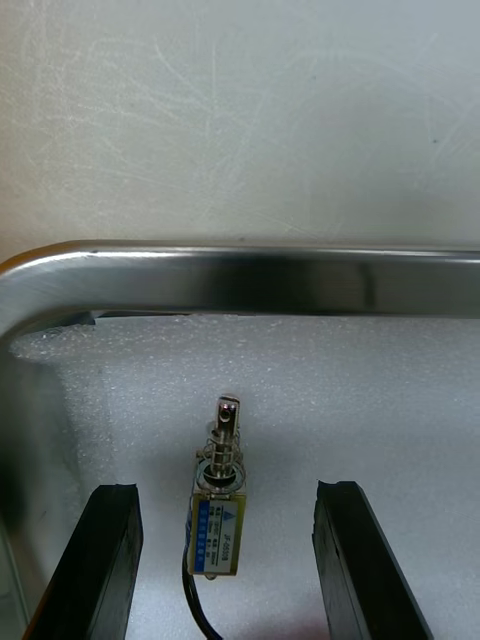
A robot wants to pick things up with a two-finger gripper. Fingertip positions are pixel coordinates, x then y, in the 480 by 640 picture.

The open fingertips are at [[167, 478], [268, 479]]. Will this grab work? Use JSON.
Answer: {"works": true}

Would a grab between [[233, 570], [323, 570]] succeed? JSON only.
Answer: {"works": false, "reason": "misses"}

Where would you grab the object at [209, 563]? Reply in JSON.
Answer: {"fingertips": [[154, 472], [281, 477]]}

